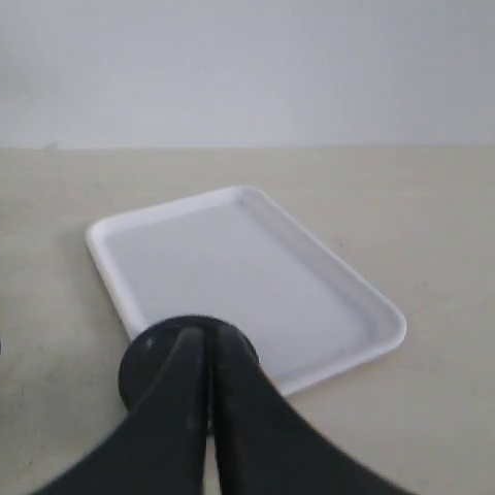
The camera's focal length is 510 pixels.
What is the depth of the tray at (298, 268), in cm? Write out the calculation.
True size ~ 30.7 cm
Edges: (89, 226), (403, 340)
Apparent size = sqrt((403 - 89)**2 + (340 - 226)**2) = 334 px
Depth = focal length * true size / apparent size = 510 * 30.7 / 334 = 46.9 cm
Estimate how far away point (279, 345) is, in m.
0.386
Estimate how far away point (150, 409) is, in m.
0.080
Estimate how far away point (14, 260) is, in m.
0.482
